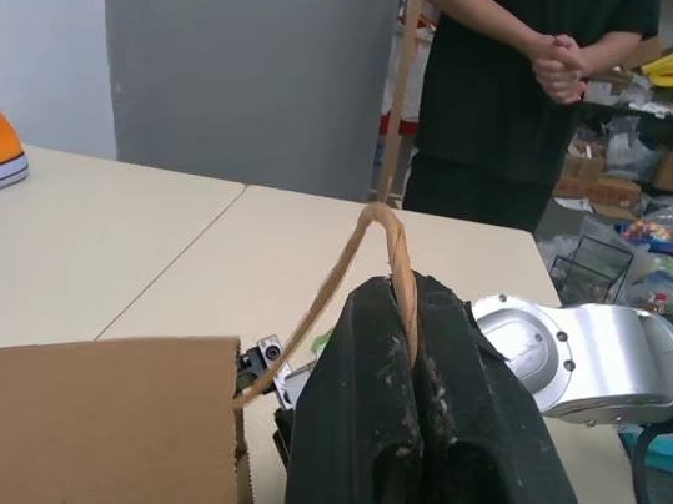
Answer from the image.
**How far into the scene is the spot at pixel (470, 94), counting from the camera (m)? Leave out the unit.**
0.881

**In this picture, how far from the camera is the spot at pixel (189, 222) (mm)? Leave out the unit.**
566

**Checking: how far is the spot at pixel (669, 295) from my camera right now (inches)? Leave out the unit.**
54.0

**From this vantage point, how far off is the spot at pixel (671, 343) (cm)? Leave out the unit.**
22.9

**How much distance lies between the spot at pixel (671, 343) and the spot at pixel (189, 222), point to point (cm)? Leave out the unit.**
47.7

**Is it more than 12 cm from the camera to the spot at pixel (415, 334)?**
nope

